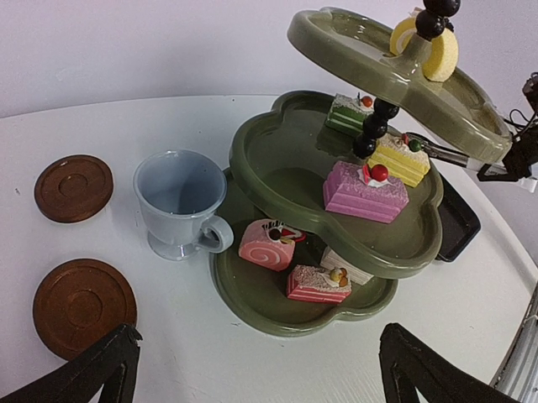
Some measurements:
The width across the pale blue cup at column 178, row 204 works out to 80 millimeters.
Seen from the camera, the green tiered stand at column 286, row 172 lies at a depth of 246 millimeters.
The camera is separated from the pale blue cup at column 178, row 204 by 312 millimeters.
